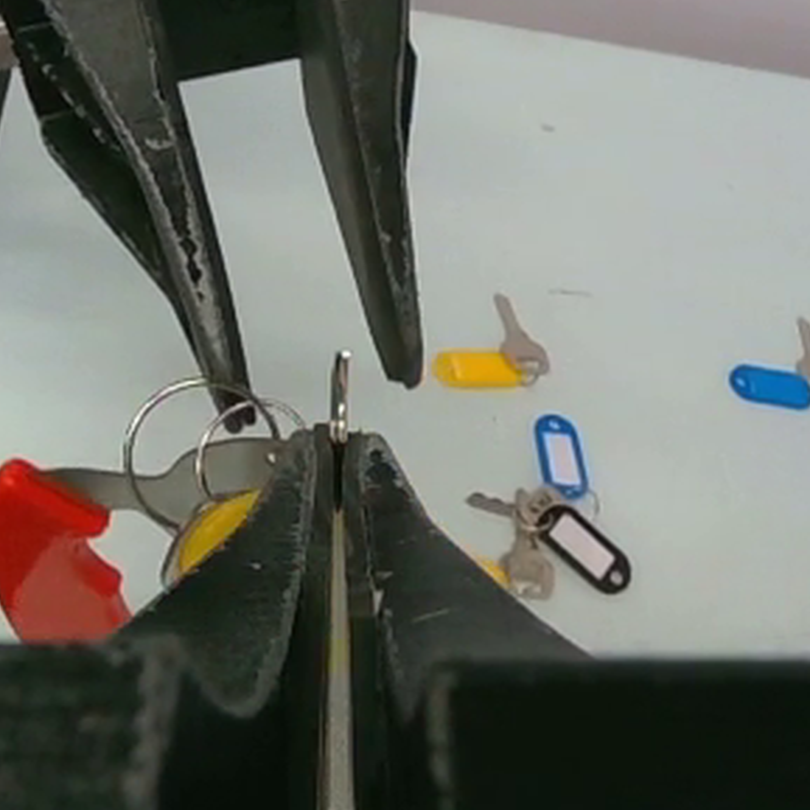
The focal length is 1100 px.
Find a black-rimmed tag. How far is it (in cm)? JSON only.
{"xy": [589, 550], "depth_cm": 49.1}
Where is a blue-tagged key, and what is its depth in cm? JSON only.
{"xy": [556, 438], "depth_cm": 53.3}
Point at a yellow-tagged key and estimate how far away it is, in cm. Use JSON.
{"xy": [469, 368], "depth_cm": 54.6}
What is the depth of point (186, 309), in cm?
16.8
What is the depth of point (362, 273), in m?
0.175
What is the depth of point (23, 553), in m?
0.193
